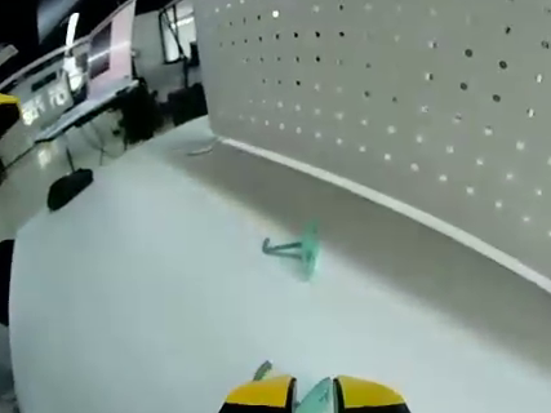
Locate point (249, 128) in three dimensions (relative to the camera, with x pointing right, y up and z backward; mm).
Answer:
(-35, 102, -347)

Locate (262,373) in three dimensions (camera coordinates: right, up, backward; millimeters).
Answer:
(-10, -93, -133)

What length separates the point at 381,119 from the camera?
207mm

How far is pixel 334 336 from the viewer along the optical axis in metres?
0.147

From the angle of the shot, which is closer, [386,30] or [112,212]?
[386,30]

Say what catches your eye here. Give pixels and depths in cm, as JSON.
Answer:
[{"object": "white table", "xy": [130, 318], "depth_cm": 17.3}, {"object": "pegboard", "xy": [490, 98], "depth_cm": 13.0}, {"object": "green hook", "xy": [311, 409], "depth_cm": 10.6}]

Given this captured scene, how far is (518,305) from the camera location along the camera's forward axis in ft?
0.437

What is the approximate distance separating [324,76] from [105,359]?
0.944ft

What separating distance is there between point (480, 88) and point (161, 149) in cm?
45.0

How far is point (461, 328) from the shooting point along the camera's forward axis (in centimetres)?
13.3

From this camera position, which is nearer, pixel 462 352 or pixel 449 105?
pixel 462 352

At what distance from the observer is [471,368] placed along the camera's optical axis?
109mm

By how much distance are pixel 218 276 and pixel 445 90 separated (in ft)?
0.703

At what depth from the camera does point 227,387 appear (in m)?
0.127

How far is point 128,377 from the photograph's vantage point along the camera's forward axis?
0.134 m

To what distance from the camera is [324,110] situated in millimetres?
246

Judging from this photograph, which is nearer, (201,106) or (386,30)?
(386,30)

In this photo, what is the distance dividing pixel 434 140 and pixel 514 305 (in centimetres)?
14.2
